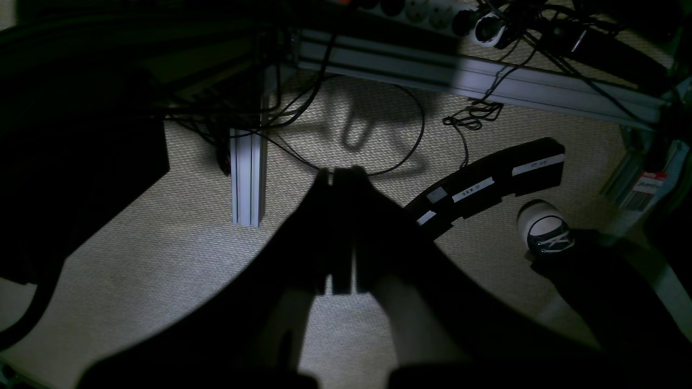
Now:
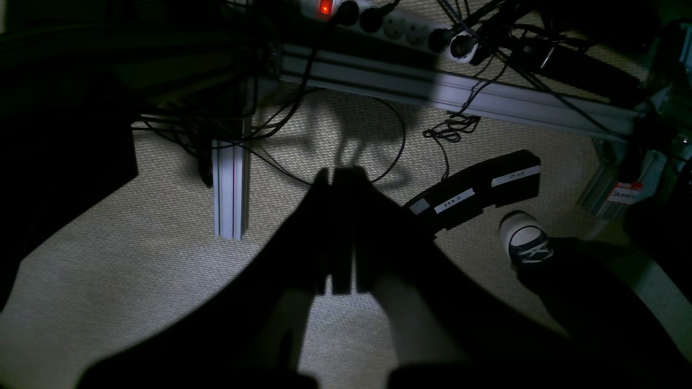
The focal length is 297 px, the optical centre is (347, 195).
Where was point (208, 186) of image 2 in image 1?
[226, 173]
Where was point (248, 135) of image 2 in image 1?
[266, 123]
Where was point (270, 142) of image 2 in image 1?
[287, 130]
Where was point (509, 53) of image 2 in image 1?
[538, 35]
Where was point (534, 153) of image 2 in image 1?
[558, 140]
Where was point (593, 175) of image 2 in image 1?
[618, 164]
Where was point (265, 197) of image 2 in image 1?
[282, 185]
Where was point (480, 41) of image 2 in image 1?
[507, 23]
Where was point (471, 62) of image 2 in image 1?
[497, 46]
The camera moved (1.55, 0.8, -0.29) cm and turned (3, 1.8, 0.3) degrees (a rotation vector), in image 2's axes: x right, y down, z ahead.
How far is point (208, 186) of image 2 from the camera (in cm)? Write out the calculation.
In image 1: (226, 173)
Lens distortion: small
Without the rotation = (226, 173) rotated by (-3, -1.8, -0.3) degrees = (215, 189)
Shift in x = 215 − 208 = 7 px, too small to triangulate
Depth by eye ≈ 64.7 cm
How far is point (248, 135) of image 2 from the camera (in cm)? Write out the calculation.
In image 1: (266, 123)
Lens distortion: small
Without the rotation = (266, 123) rotated by (-3, -1.8, -0.3) degrees = (257, 139)
Shift in x = 257 − 248 = 9 px, too small to triangulate
Depth by eye ≈ 59.3 cm
